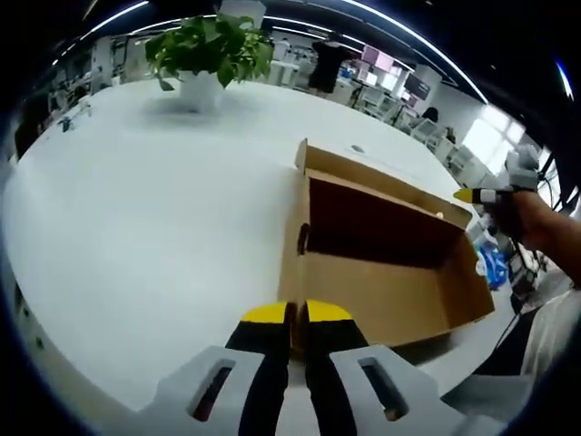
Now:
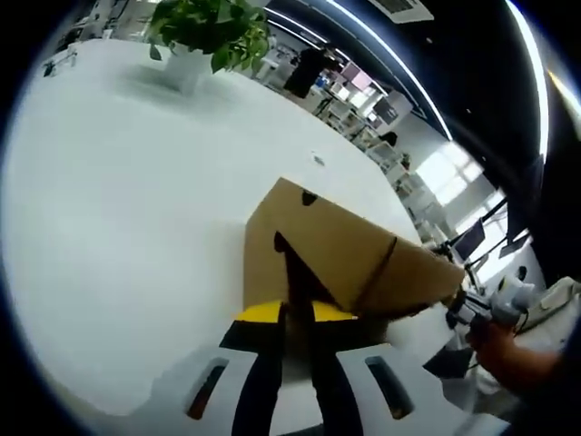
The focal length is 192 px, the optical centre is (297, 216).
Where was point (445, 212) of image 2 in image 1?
[499, 182]
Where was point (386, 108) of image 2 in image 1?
[417, 84]
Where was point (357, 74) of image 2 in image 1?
[377, 57]
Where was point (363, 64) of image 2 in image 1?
[379, 45]
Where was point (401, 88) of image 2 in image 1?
[425, 60]
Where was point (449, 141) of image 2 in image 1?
[486, 104]
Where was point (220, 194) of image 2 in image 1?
[252, 202]
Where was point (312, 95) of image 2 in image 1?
[342, 88]
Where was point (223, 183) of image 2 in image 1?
[255, 189]
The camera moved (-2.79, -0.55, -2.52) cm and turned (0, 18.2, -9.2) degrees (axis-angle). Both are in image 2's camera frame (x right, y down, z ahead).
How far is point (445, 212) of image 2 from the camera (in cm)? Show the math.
In image 1: (499, 182)
Lens distortion: too large to triangulate
Depth ~ 379.0 cm
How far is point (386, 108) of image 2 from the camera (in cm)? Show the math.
In image 1: (417, 84)
Lens distortion: too large to triangulate
Depth ~ 305.9 cm
